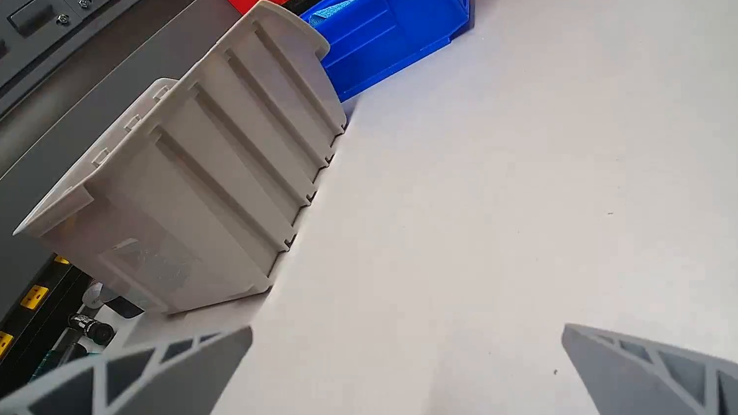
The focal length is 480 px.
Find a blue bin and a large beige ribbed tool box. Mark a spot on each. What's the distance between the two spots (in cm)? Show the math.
Blue bin: at (398, 13), depth ≈ 39.4 cm
Large beige ribbed tool box: at (179, 206), depth ≈ 26.2 cm
Difference across the image ≈ 20.2 cm
Depth difference = 39.4 − 26.2 = 13.2 cm
Distance = √(difference across the image² + depth difference²) = √(20.2² + 13.2²) = 24.1 cm
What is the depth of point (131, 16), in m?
0.573
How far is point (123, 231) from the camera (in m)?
0.261
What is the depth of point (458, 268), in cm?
22.1
